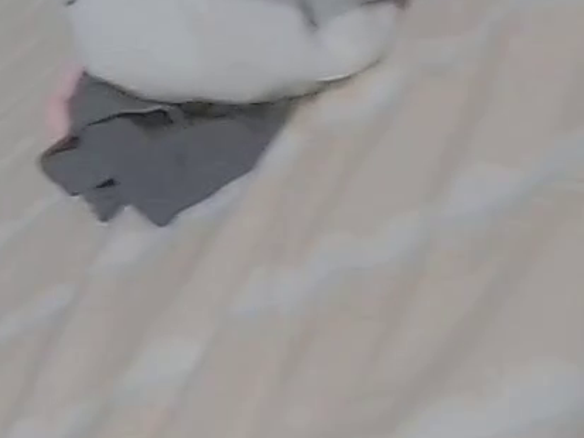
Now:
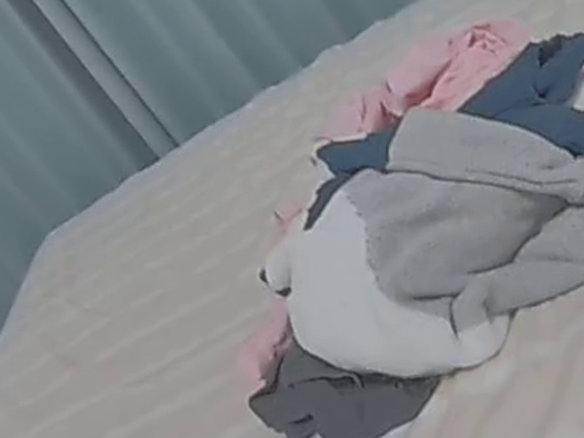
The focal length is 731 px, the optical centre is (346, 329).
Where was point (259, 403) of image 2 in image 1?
[55, 162]
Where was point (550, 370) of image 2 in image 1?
[461, 77]
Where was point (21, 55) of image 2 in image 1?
out of view
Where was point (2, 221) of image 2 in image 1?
out of view
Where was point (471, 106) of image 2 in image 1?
out of view
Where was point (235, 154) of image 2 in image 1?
out of view
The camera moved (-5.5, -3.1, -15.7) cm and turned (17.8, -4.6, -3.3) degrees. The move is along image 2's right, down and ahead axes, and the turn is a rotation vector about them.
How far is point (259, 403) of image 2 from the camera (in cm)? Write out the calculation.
Match in image 1: (55, 162)
Lens distortion: too large to triangulate
Depth by eye ≈ 53.3 cm
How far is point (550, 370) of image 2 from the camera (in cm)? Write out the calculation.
Match in image 1: (461, 77)
Lens distortion: too large to triangulate
Depth by eye ≈ 43.5 cm
